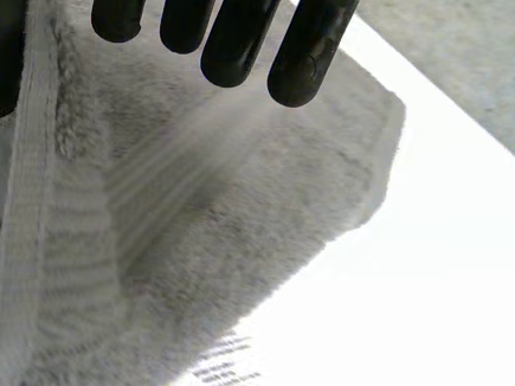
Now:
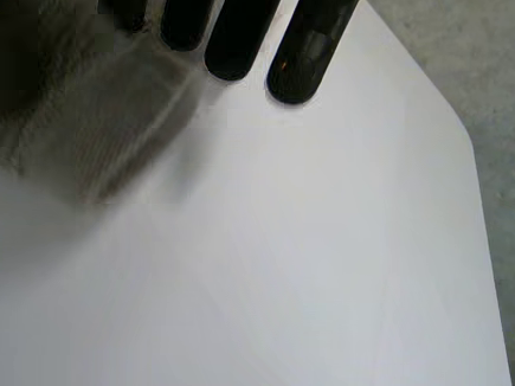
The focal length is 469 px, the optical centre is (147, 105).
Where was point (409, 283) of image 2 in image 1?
out of view
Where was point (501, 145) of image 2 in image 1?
out of view
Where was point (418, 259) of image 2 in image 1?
out of view
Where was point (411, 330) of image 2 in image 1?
out of view
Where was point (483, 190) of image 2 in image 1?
out of view
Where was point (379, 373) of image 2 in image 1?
out of view
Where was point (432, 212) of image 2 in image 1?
out of view
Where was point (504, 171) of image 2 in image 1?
out of view
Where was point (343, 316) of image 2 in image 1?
out of view
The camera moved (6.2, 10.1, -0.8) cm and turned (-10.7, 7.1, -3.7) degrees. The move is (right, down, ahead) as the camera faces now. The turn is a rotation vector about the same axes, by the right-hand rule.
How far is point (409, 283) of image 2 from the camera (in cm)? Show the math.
In image 1: out of view, so can't triangulate
Depth: about 26.5 cm
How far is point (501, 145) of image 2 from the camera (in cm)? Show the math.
In image 1: out of view, so can't triangulate
Depth: about 58.5 cm
